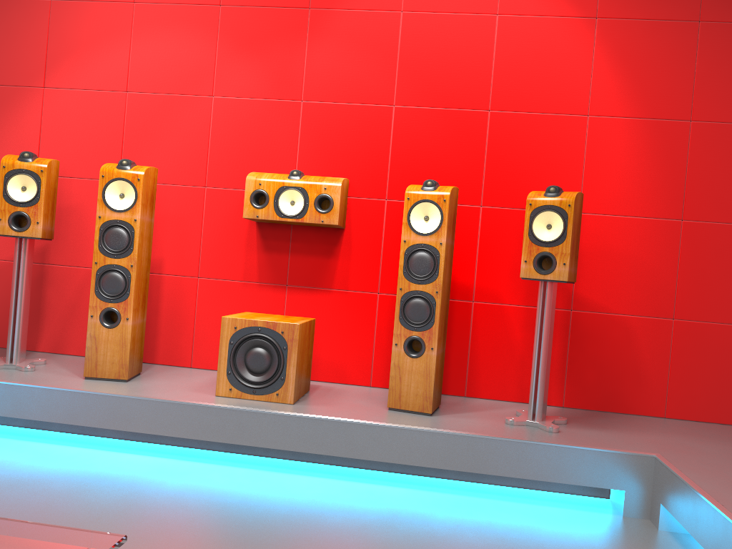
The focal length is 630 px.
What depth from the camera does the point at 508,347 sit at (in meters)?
3.29

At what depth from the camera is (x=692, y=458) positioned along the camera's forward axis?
245 cm

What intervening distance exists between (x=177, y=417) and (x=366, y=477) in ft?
2.74

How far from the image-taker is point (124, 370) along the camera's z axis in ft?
9.77

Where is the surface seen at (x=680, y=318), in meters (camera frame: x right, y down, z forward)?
(1.58, 0.22, 3.18)

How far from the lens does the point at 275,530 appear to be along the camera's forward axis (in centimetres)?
207

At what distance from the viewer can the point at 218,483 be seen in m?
2.45

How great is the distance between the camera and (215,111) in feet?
11.4

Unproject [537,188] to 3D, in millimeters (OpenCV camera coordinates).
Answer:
(884, -445, 3272)

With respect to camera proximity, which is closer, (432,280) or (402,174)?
(432,280)

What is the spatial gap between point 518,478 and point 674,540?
2.08 ft

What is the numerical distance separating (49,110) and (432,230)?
2.36 m

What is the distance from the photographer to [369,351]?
338 centimetres

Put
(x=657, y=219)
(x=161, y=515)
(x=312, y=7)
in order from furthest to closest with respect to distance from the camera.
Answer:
1. (x=312, y=7)
2. (x=657, y=219)
3. (x=161, y=515)

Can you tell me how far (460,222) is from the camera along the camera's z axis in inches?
131

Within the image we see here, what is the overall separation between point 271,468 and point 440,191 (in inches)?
55.1

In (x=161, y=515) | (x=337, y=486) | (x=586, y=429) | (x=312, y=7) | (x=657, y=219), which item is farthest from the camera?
(x=312, y=7)

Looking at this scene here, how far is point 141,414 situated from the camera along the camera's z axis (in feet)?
8.85

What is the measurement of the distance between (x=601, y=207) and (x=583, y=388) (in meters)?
0.93

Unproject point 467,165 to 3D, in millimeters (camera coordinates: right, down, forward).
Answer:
(529, -570, 3314)

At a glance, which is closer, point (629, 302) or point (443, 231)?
point (443, 231)

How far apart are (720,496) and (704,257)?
4.98 feet

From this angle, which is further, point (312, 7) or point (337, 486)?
point (312, 7)
